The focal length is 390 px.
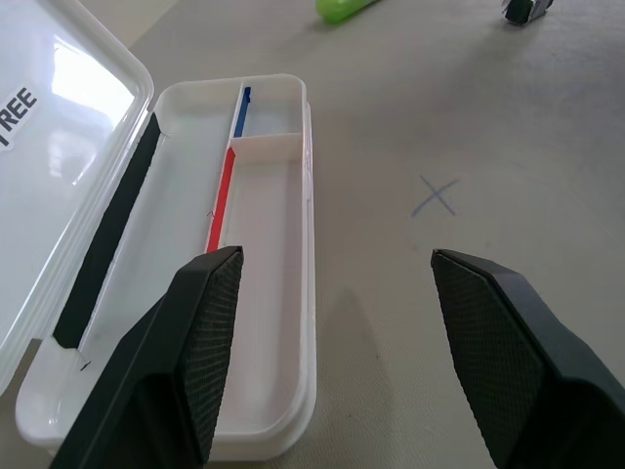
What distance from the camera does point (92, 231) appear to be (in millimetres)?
154

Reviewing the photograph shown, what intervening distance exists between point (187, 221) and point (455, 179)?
0.13 metres

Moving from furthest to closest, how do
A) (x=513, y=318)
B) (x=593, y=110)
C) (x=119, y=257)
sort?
(x=593, y=110), (x=119, y=257), (x=513, y=318)

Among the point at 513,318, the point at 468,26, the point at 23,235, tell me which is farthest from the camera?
the point at 468,26

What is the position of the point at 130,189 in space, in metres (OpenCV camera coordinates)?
(-0.088, -0.023, 0.185)

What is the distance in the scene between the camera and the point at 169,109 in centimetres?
23.4

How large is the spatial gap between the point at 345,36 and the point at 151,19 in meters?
0.19

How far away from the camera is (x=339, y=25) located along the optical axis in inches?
12.34

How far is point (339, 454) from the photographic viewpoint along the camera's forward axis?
4.58 inches

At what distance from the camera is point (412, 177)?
0.19 m

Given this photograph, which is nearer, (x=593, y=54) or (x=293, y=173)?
(x=293, y=173)

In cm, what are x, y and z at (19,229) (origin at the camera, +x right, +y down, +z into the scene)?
(-9.9, -0.3, 12.8)

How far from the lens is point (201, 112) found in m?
0.24

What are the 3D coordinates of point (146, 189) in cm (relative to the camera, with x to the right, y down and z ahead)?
(-8.5, -2.4, 19.6)

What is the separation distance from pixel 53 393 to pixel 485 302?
0.466 feet

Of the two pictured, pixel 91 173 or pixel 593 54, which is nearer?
pixel 91 173

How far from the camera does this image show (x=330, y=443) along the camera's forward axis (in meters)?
0.12

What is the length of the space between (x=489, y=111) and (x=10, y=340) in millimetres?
251

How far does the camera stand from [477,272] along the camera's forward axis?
0.262ft

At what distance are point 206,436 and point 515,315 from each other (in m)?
0.06

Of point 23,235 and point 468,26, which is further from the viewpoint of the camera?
point 468,26

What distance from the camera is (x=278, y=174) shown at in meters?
0.20
